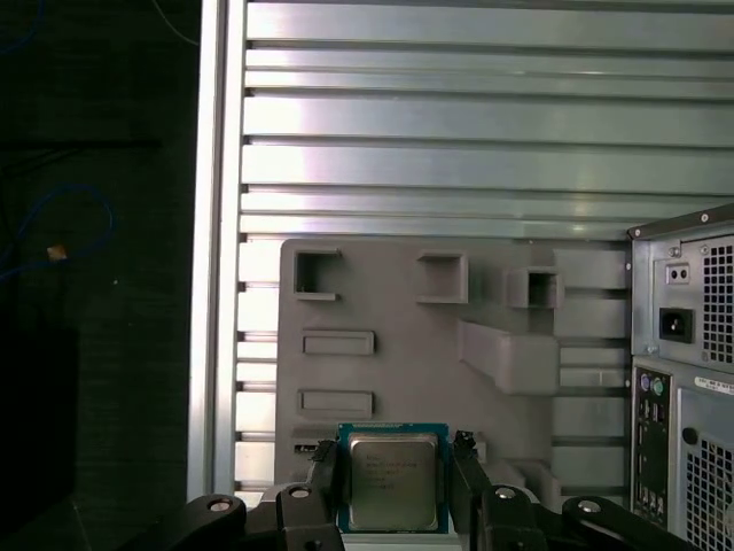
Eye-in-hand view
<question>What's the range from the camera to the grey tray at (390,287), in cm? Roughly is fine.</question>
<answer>The camera is 36 centimeters from the grey tray at (390,287).</answer>
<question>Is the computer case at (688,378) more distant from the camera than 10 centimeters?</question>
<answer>yes</answer>
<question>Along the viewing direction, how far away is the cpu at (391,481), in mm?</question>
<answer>Maybe 149 millimeters.</answer>
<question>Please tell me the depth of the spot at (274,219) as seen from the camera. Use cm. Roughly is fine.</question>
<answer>37 centimeters.</answer>
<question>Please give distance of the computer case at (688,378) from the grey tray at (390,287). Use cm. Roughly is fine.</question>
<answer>Estimated: 21 centimeters.</answer>
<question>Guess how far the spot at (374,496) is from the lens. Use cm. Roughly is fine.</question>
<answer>15 centimeters, roughly.</answer>
